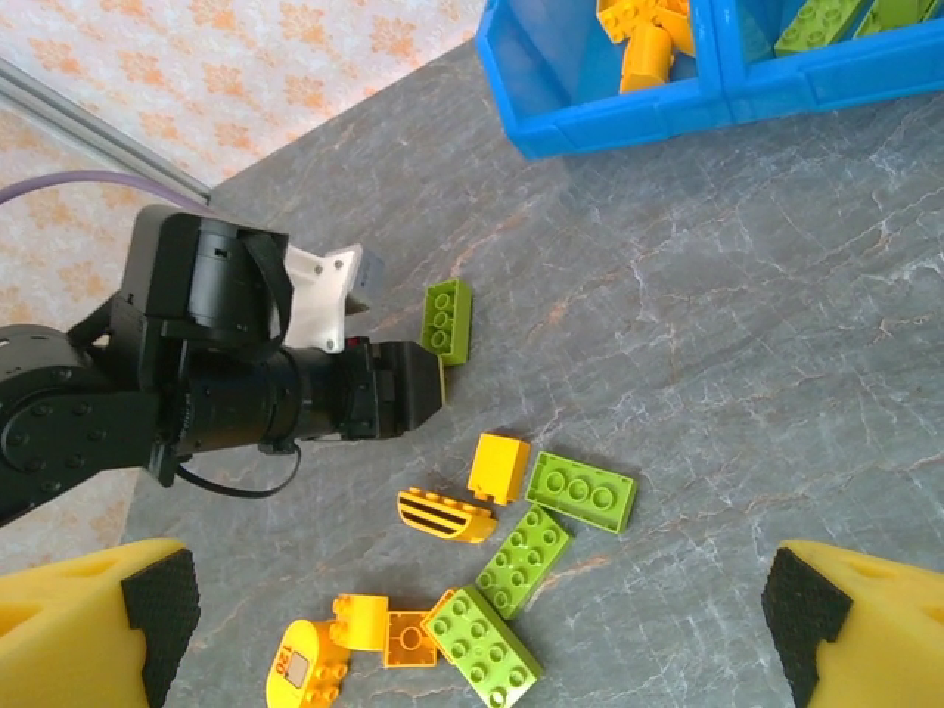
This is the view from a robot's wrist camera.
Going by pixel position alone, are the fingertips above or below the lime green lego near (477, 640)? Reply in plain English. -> The fingertips appear above the lime green lego near (477, 640) in the picture.
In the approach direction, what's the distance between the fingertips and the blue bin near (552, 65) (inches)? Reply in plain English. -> The blue bin near (552, 65) lies ahead of the gripper tips, along the gripper axis, by 16.9in.
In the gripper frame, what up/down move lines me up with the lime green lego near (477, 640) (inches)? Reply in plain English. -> In the tool frame, the vertical correction needed to align with the lime green lego near (477, 640) is 8.7in down.
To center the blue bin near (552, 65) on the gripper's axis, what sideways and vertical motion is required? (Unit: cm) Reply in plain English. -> To center the blue bin near (552, 65) on the tool axis, the gripper moves 5.7cm to the right and 7.6cm up.
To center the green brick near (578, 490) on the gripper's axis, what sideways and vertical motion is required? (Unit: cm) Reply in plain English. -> The sideways and vertical offset from the gripper's axis to the green brick near (578, 490) is 6.0cm to the right and 15.6cm down.
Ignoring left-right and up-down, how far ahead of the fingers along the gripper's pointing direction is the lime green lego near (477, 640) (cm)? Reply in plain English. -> Along the tool axis, the lime green lego near (477, 640) sits beyond the tool tip by 15.3cm.
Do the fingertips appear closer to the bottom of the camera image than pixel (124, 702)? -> No.
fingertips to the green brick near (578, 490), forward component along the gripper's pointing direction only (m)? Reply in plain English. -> The axial distance from the jaws to the green brick near (578, 490) is 0.206m.
